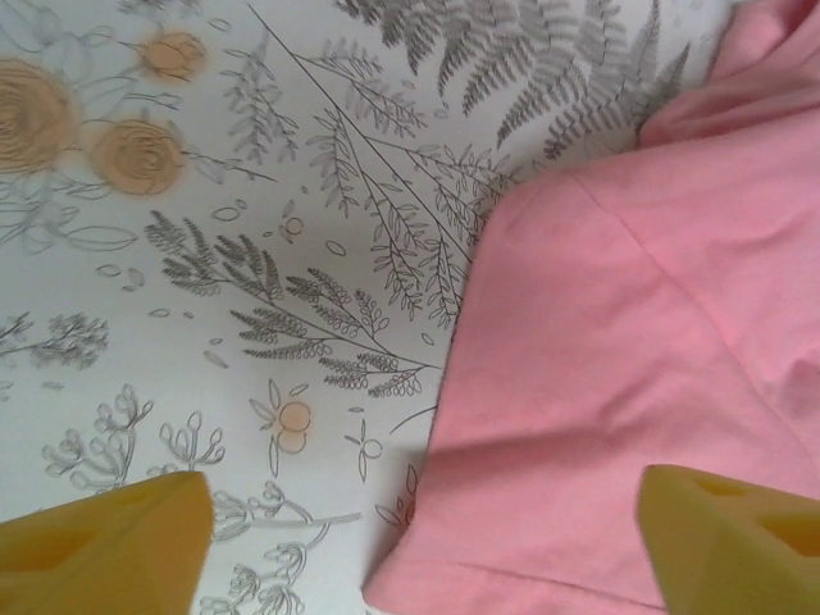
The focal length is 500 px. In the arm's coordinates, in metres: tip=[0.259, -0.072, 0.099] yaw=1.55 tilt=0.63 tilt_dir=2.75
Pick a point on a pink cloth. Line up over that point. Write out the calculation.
Pink cloth: at (638, 326)
Where the gripper would land: (360, 435)
Error right in the image ≈ 0.115 m
Error up in the image ≈ 0.039 m
Image right, in the arm's axes = (cos(yaw), sin(yaw)) = (cos(1.55), sin(1.55)) = (0.021, 1.000)
Image up, in the arm's axes = (-sin(yaw), cos(yaw)) = (-1.000, 0.021)
Move = error right × image right + error up × image up = 0.115 × (0.021, 1.000) + 0.039 × (-1.000, 0.021) = (-0.037, 0.116) m
Target = tip + move = (0.259, -0.072) + (-0.037, 0.116) = (0.222, 0.044) m
Distance to move = √((-0.037)² + 0.116²) = 0.122 m
Lined up before the move (within 0.02 m)? 0.122 ≥ 0.02, so no
